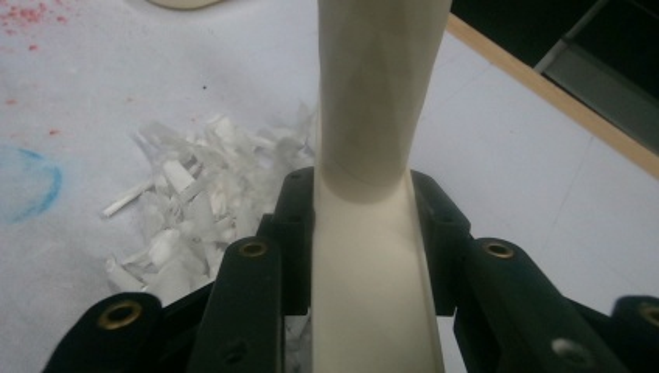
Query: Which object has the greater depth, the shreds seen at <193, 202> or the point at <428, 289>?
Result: Of the shreds seen at <193, 202> and the point at <428, 289>, the camera is farther from the shreds seen at <193, 202>.
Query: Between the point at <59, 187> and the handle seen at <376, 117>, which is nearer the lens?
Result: Between the handle seen at <376, 117> and the point at <59, 187>, the lens is nearest to the handle seen at <376, 117>.
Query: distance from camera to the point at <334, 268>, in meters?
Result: Measured from the camera, the point at <334, 268> is 0.08 meters away.
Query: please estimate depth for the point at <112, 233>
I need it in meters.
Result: From the look of it, the point at <112, 233> is 0.15 meters from the camera.
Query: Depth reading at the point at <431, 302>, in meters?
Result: The range from the camera to the point at <431, 302> is 0.08 meters.
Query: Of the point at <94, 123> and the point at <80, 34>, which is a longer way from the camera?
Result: Of the point at <94, 123> and the point at <80, 34>, the one farther from the camera is the point at <80, 34>.
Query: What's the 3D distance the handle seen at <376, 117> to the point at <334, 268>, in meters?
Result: From the handle seen at <376, 117> to the point at <334, 268> it is 0.04 meters.
